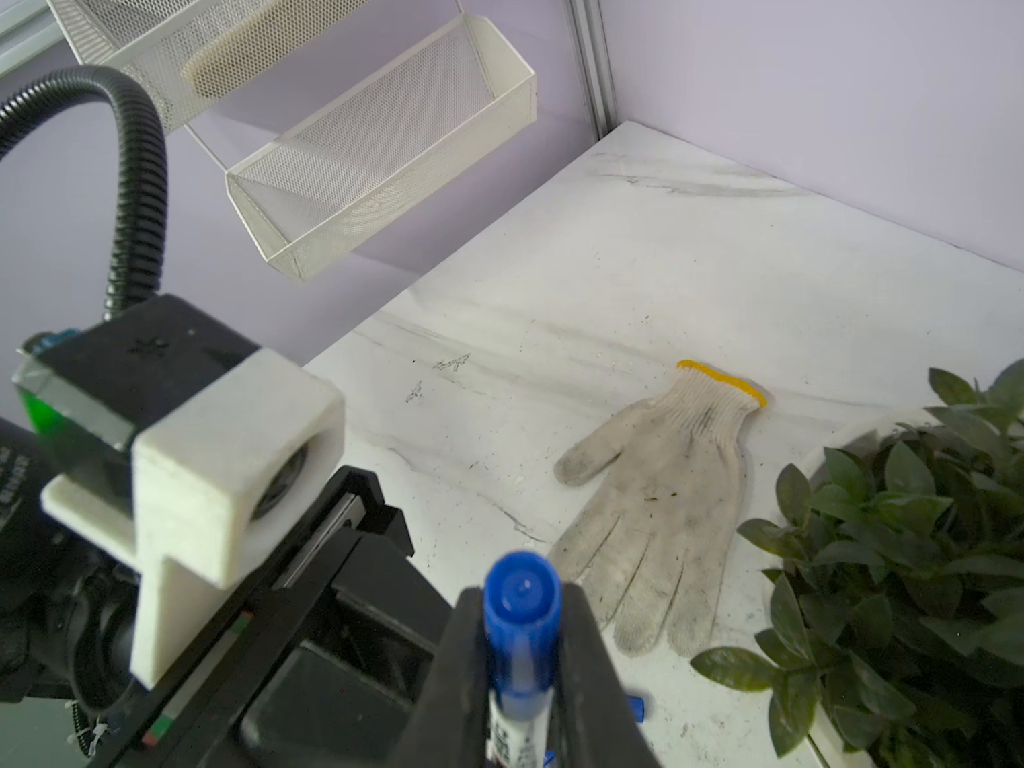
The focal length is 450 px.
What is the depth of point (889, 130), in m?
0.382
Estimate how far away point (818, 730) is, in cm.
16.0
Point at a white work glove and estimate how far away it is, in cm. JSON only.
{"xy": [660, 506], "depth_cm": 35.1}
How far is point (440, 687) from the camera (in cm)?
6.6
